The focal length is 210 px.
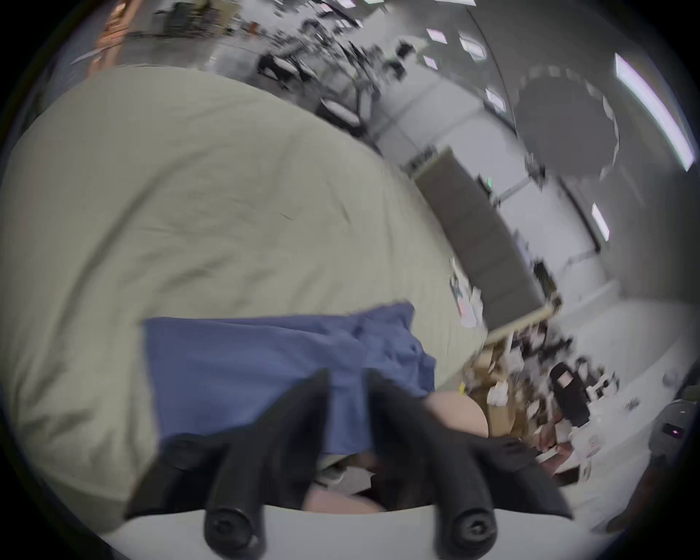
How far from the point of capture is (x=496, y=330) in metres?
0.915

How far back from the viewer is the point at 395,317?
1.321ft

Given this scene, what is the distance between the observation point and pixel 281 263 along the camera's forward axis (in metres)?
0.292

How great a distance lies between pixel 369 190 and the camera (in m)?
0.664

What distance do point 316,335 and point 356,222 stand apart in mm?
328

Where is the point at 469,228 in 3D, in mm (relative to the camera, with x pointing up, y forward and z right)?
(303, 1049, 692)

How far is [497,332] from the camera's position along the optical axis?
90.8 centimetres

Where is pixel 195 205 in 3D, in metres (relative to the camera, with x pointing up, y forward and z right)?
(0.107, 0.228, -0.220)

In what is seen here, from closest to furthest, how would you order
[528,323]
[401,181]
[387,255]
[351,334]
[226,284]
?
[226,284] < [351,334] < [387,255] < [528,323] < [401,181]

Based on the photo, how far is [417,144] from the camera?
2.504 m

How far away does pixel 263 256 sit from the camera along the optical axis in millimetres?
276

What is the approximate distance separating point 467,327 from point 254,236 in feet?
2.635

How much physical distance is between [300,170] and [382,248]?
28.4 centimetres

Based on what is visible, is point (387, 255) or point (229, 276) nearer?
point (229, 276)

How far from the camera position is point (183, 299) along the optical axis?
17.6cm

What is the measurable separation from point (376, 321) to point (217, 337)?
10.14 inches

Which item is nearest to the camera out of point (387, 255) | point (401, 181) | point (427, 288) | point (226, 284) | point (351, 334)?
point (226, 284)

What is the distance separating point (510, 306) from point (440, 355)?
714mm

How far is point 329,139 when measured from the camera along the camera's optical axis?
69.1 cm

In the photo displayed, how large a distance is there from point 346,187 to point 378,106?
4009 mm

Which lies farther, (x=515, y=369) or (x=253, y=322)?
(x=515, y=369)

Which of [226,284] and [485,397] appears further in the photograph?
[485,397]

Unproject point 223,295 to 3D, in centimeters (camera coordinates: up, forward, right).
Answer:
(-1.7, 21.1, -14.7)
